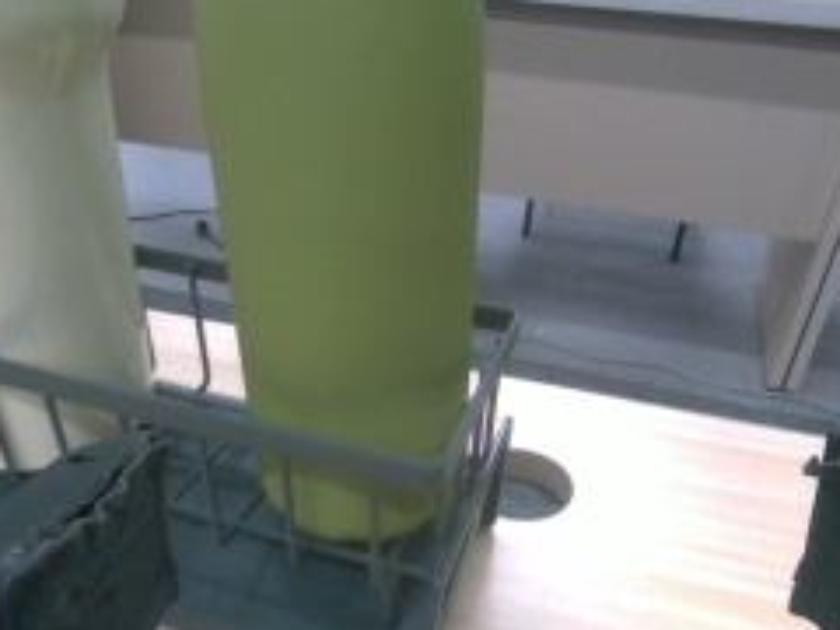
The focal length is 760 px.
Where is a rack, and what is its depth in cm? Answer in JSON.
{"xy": [330, 607], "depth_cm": 26.0}
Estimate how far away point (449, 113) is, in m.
0.171
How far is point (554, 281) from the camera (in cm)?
196.1
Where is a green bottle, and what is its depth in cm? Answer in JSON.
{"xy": [341, 71], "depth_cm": 15.7}
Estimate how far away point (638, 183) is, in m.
1.433
